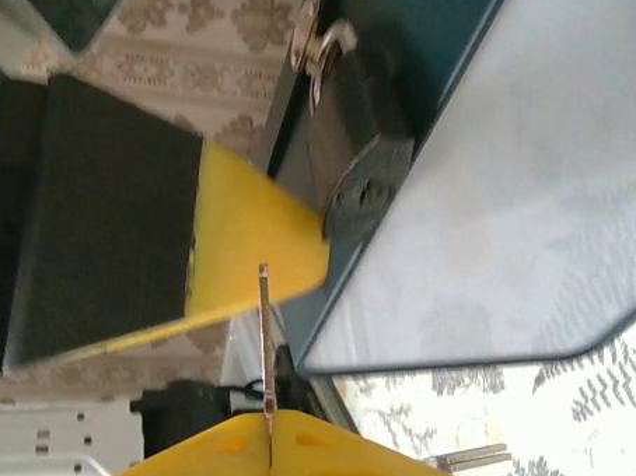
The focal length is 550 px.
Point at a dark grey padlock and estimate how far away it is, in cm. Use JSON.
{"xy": [359, 132], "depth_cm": 10.4}
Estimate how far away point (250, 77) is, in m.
0.641
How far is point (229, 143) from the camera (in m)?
0.668
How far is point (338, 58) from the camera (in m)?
0.131
